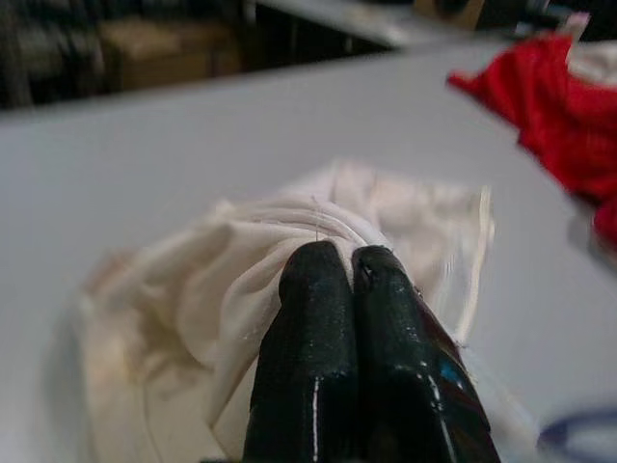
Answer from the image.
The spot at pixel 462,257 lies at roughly 33.8 centimeters from the camera.
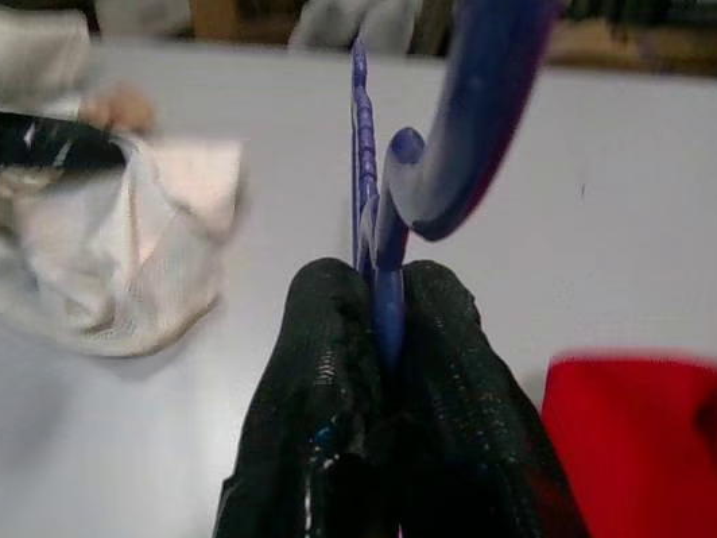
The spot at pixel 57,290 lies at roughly 26.9 centimeters from the camera.
